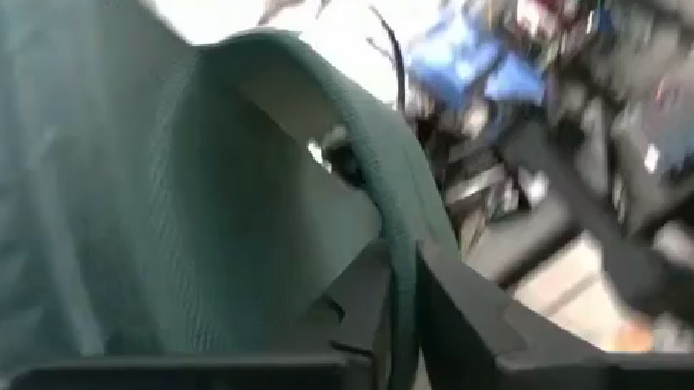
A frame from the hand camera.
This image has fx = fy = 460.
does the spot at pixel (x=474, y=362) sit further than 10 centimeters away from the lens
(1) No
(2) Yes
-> (1)
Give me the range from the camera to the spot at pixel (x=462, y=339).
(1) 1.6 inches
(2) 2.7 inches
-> (2)
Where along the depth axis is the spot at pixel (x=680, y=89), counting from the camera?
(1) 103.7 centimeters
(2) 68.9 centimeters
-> (1)
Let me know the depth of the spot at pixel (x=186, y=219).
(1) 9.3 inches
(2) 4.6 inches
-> (2)
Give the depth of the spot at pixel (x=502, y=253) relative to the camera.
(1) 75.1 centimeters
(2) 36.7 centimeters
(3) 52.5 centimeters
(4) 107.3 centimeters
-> (4)
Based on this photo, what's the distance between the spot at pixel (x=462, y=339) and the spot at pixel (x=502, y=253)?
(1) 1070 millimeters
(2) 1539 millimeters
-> (1)
